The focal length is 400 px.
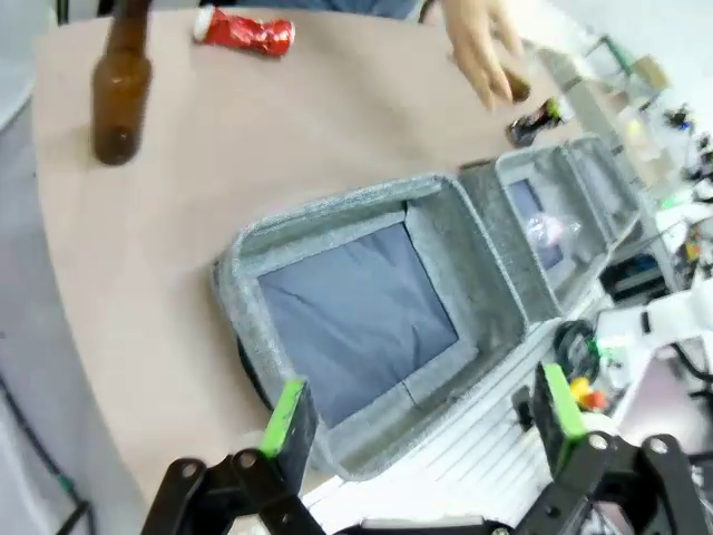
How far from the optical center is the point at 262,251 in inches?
14.51

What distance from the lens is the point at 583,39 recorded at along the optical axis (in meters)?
1.565

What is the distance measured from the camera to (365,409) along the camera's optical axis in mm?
388

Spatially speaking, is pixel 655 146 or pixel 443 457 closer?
pixel 443 457

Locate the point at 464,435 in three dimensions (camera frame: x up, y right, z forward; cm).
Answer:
(-25.8, 17.1, 59.4)

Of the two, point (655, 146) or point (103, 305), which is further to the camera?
point (655, 146)

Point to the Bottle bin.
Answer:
(334,219)

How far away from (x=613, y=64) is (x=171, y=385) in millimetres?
2633

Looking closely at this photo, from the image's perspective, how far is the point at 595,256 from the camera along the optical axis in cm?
61.4

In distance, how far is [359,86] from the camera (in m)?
0.546

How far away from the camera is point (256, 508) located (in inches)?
3.14

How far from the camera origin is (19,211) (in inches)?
37.41

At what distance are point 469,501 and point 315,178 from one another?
533 millimetres

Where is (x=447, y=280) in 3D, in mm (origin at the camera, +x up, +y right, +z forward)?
(-8, 111, 490)

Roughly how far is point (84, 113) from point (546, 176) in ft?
2.337

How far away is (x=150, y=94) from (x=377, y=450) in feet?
1.454

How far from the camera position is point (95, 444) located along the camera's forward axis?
3.002ft

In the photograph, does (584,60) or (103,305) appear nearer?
(103,305)
